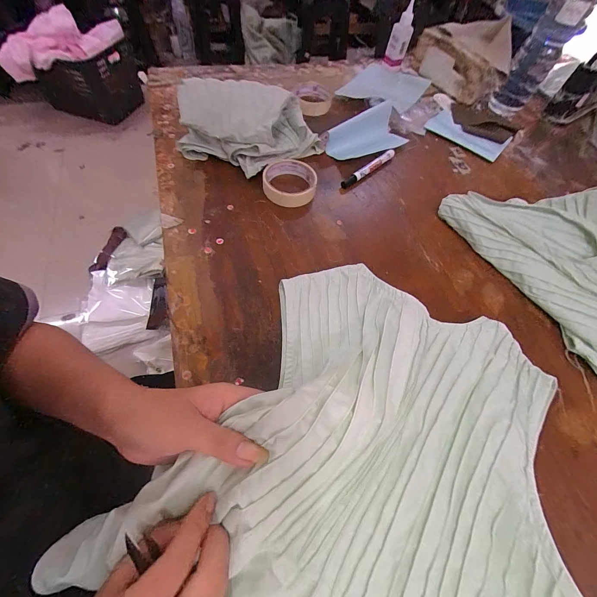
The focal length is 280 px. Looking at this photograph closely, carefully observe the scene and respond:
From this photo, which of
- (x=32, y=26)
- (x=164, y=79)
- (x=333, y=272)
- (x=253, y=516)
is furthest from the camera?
(x=32, y=26)

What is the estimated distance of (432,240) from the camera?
0.456 m

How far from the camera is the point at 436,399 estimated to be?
318 mm

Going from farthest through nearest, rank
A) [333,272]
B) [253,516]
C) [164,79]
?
[164,79]
[333,272]
[253,516]

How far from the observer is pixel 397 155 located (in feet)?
1.766

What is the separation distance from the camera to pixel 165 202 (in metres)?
0.441

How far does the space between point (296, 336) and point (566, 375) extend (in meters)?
0.345

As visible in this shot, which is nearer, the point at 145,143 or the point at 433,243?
the point at 433,243

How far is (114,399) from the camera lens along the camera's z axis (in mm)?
218

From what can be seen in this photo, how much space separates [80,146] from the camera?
1.519 metres

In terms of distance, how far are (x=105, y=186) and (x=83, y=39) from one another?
700 mm

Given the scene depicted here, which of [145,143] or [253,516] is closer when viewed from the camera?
[253,516]

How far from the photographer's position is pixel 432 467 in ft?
0.943

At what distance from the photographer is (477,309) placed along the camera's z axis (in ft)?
1.284

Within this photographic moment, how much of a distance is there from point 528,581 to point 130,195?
1.867 m

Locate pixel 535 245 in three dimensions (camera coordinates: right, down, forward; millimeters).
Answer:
(350, -79, 412)

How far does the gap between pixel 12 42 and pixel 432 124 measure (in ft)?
6.594

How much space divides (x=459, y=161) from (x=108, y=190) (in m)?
1.721

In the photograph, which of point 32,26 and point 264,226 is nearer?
point 264,226

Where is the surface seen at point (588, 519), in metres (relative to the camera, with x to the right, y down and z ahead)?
(0.294, 0.224, 0.283)

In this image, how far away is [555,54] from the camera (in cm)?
53.7

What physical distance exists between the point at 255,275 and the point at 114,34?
1.753 m

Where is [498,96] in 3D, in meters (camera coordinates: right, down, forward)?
(0.455, -0.459, 0.634)
